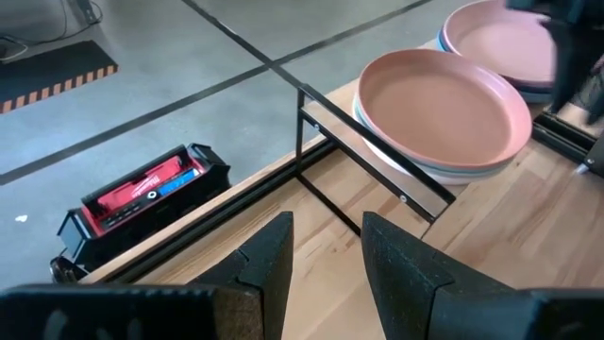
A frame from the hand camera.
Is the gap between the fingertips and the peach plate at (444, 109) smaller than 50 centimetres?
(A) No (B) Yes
B
